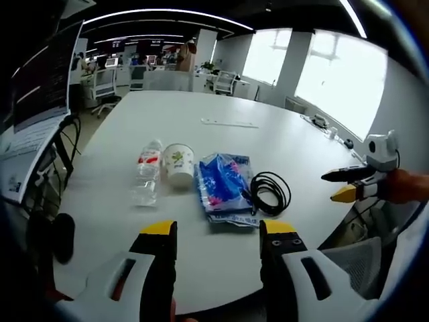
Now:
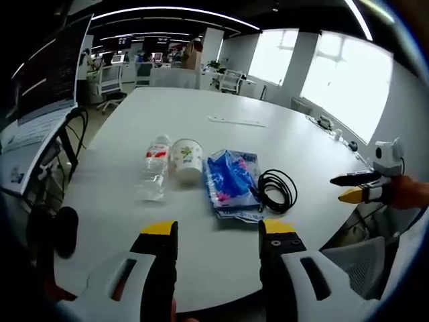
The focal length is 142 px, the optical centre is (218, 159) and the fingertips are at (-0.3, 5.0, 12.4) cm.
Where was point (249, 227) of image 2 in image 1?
[241, 230]
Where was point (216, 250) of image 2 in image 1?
[209, 254]
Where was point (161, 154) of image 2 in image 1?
[153, 160]
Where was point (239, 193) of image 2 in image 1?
[230, 197]
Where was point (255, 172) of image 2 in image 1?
[247, 175]
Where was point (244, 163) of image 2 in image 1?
[236, 166]
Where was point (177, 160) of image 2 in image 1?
[169, 165]
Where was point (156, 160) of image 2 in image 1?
[148, 166]
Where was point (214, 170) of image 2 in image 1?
[205, 174]
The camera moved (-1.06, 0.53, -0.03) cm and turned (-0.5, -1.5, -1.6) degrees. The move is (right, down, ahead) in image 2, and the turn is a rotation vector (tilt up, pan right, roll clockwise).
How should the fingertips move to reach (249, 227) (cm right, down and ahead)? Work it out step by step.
In image 1: (241, 230)
Lens distortion: small
Corrected for the turn = (241, 230) rotated by (0.5, 1.5, 1.6) degrees = (243, 229)
Parallax in x = 243 - 249 = -6 px, too small to triangulate
Depth ≈ 24.4 cm
Right of the camera ≈ 5.8 cm
Down from the camera ≈ 12.8 cm
From the fingertips = (right, down, depth) - fingertips = (5.8, 12.8, 24.4) - (-0.3, 5.0, 12.4) = (6.1, 7.8, 12.0) cm
Between the fingers? no
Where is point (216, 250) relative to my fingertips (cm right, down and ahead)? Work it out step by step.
In image 1: (209, 254)
Lens distortion: too large to triangulate
Depth ≈ 19.6 cm
Right of the camera ≈ -0.4 cm
Down from the camera ≈ 14.7 cm
From the fingertips = (right, down, depth) - fingertips = (-0.4, 14.7, 19.6) - (-0.3, 5.0, 12.4) = (-0.1, 9.7, 7.2) cm
Between the fingers? no
